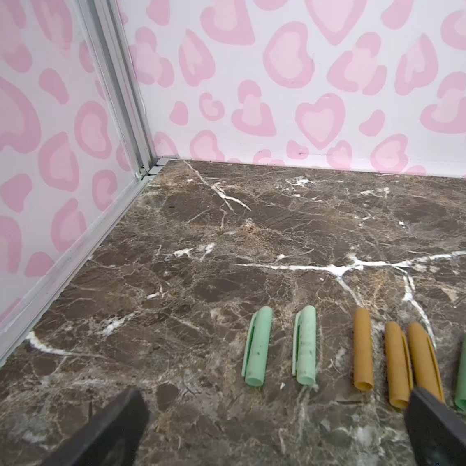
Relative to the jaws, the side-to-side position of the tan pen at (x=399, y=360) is 91 mm right.
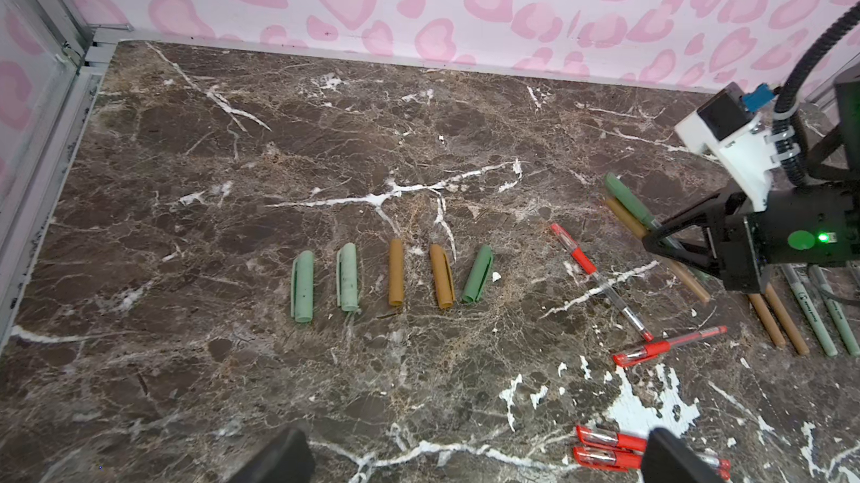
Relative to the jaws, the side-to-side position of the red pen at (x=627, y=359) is 148 mm right.
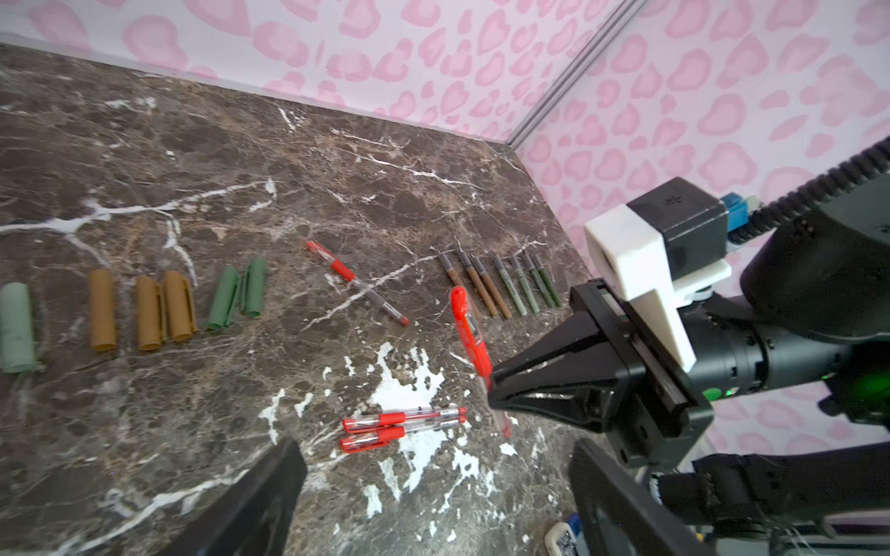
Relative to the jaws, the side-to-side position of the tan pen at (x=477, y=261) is 72 mm right.
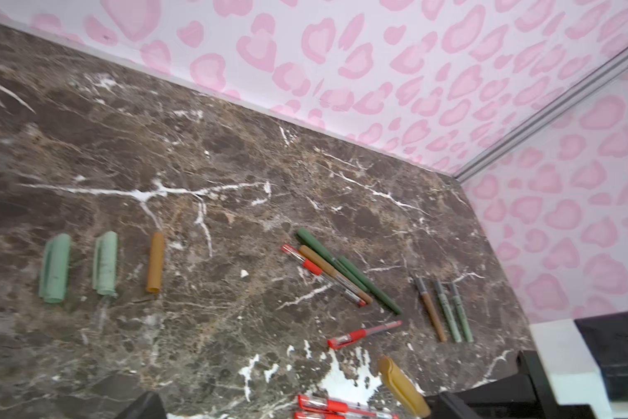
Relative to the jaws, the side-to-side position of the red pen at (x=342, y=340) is 61 mm right.
